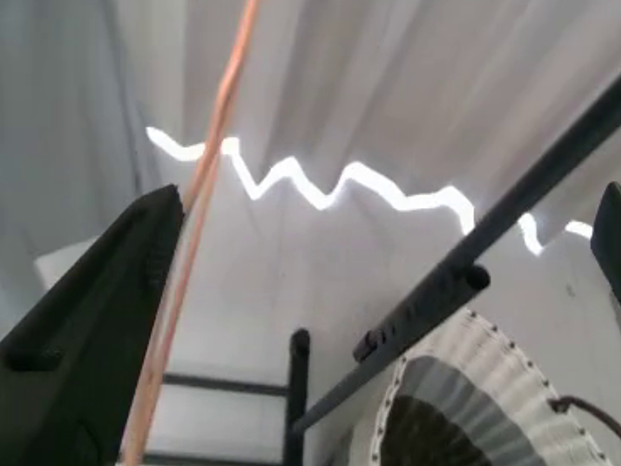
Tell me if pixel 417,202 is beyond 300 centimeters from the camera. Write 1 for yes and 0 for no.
0

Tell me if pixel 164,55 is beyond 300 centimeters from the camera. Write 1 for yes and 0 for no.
0

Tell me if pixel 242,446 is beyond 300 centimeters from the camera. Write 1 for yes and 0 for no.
0

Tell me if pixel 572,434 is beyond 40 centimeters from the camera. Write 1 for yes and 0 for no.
1

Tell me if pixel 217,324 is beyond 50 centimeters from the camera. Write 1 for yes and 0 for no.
1

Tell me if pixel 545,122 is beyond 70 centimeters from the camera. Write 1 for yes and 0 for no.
1

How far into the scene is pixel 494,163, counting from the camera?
About 130.4 centimeters

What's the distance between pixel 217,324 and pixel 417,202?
About 64.4 centimeters

